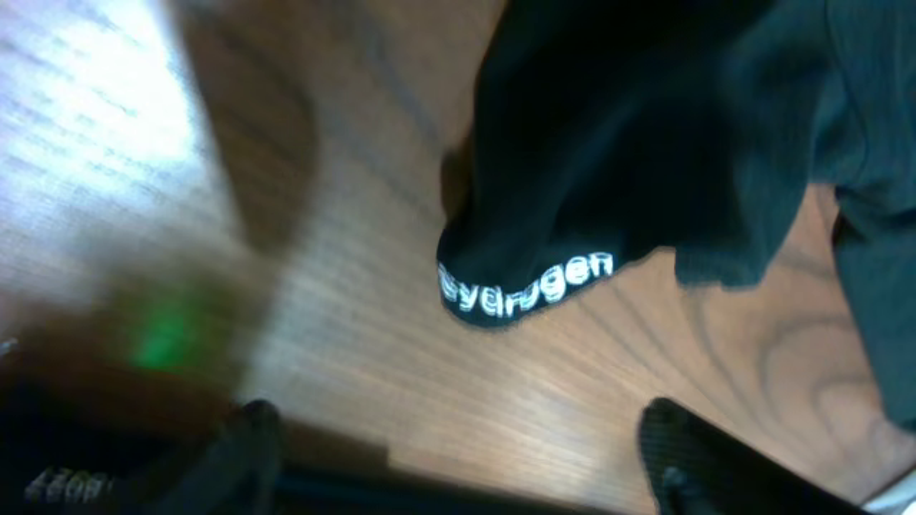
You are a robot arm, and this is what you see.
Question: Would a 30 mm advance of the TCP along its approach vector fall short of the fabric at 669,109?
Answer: yes

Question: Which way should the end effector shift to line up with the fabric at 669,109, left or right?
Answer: Going by the photo, right.

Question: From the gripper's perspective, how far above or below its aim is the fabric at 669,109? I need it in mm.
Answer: 53 mm up.

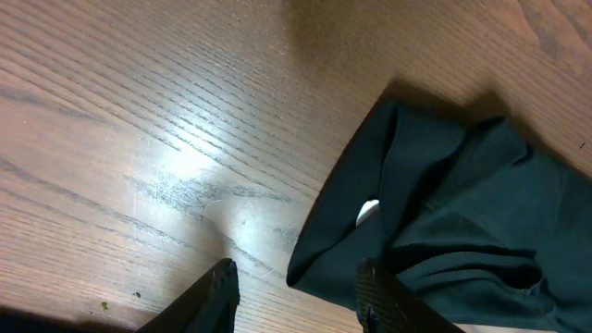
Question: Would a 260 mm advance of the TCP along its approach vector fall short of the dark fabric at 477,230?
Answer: no

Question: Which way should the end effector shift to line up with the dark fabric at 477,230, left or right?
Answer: Going by the photo, right.

